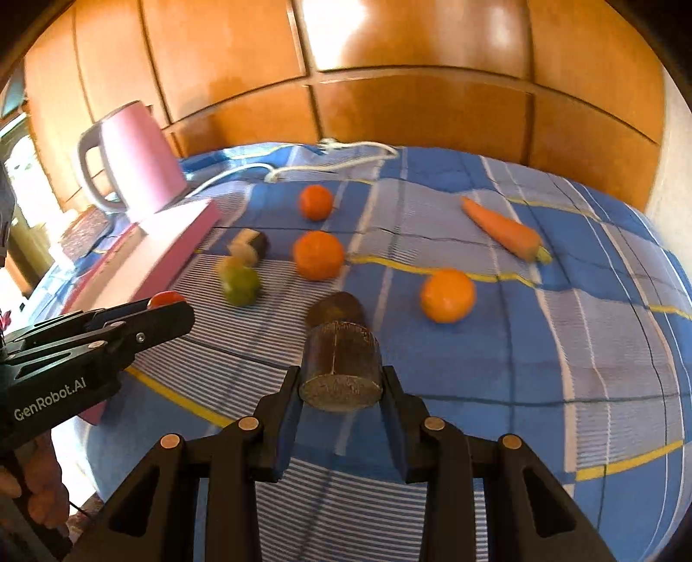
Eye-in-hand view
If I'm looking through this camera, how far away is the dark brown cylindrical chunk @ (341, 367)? 9.8 centimeters
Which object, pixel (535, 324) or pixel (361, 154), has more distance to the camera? Pixel (361, 154)
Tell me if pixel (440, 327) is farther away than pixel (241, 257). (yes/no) No
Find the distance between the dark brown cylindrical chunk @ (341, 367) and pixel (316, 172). 33.7 centimeters
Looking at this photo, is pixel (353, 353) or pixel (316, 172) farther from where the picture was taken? Pixel (316, 172)
